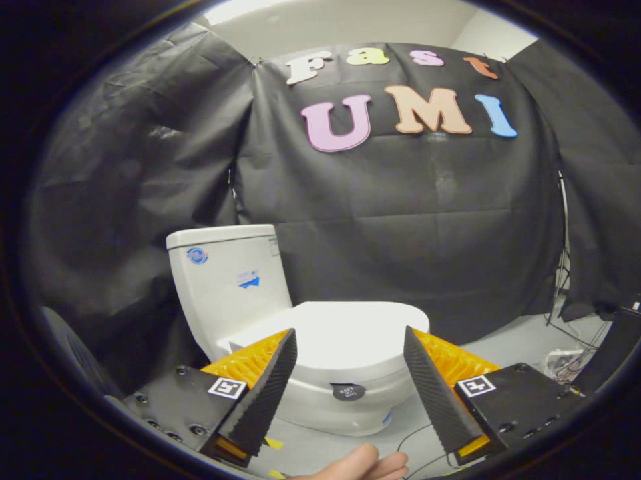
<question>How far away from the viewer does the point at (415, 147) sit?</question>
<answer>688 millimeters.</answer>
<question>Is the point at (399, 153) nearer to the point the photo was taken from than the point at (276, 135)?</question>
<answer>Yes.</answer>
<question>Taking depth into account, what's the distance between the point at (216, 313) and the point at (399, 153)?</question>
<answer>822 millimeters.</answer>
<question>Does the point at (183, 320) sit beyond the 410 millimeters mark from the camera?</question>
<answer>Yes.</answer>
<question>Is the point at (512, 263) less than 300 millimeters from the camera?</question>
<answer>No.</answer>
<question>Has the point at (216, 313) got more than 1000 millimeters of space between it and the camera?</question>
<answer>No.</answer>
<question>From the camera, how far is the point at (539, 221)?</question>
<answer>560 millimeters.</answer>
